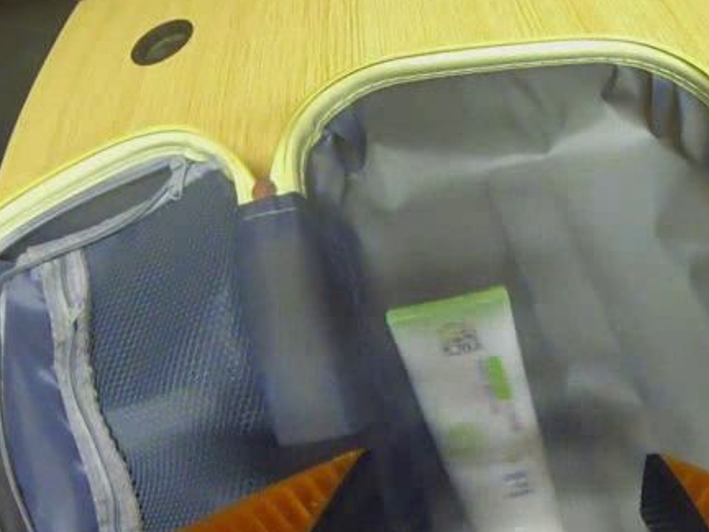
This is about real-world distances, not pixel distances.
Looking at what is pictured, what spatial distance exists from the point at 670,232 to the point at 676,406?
0.104m

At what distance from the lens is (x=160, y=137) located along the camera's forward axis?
258 mm

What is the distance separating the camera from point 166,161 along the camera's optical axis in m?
0.266

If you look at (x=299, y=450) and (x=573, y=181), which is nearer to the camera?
(x=299, y=450)

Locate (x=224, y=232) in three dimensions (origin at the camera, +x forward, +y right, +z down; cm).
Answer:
(26.8, -6.9, -1.9)

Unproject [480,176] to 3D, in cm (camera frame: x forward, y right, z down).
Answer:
(27.0, 6.6, -5.4)

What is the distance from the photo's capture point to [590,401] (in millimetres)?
219

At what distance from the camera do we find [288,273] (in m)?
0.206

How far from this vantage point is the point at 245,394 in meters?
0.241

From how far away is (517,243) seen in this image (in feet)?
0.834

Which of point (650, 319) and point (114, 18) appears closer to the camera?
point (650, 319)

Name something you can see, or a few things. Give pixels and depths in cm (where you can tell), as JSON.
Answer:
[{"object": "pale yellow suitcase", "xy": [384, 71], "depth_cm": 23.3}, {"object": "blue mesh zip pocket", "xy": [122, 353]}, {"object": "green band", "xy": [448, 304]}]

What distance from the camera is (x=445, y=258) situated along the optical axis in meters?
0.257

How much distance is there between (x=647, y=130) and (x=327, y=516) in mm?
261

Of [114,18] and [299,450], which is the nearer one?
[299,450]

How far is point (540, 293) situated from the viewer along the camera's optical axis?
0.243m

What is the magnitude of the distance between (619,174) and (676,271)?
0.068m

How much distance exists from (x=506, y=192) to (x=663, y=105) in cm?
10.3
